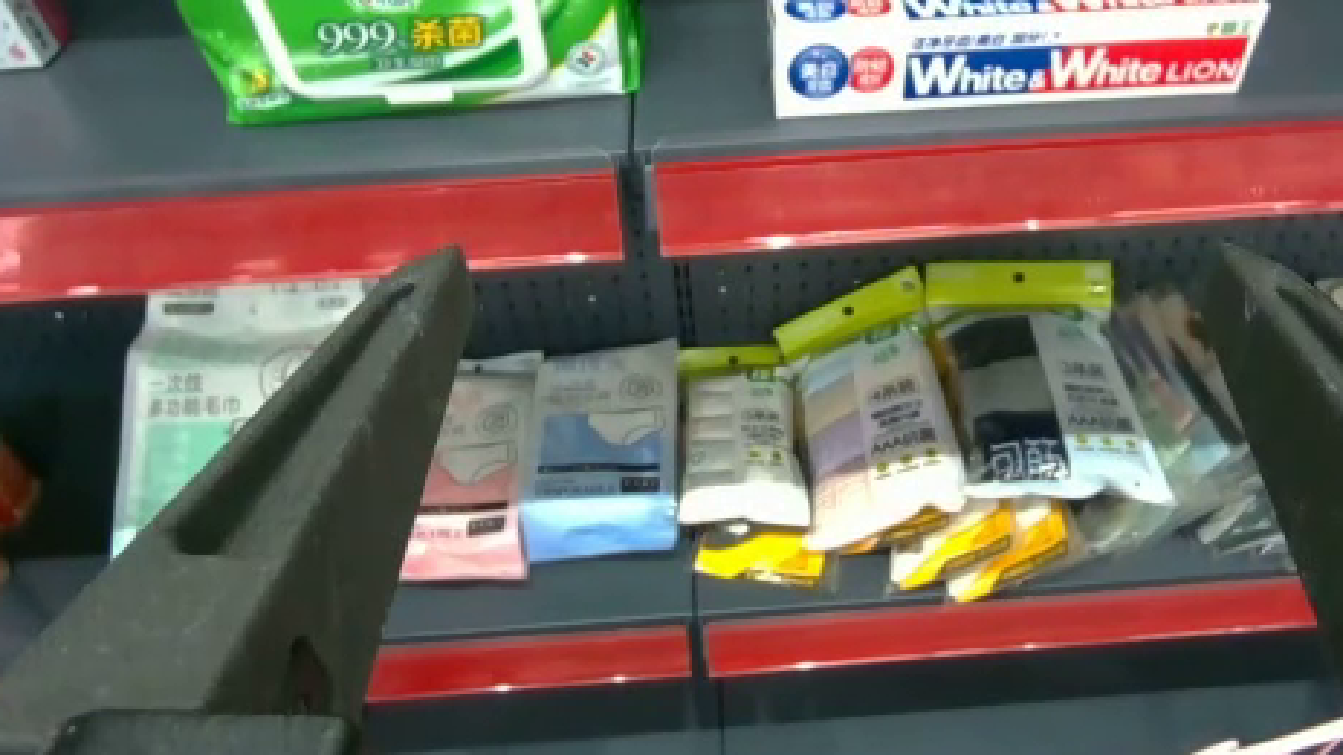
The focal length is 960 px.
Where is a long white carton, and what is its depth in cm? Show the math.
Location: (881, 50)
Endpoints: (775, 55), (1260, 30)
Size in the image = sqrt((1260 - 775)^2 + (55 - 30)^2) = 486 px
Real size: about 19.9 cm
Distance = focal length * real size / size in the image = 960 * 19.9 / 486 = 39.3 cm
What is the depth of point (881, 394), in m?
0.728
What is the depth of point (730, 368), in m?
0.817
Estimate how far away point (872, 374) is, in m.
0.747
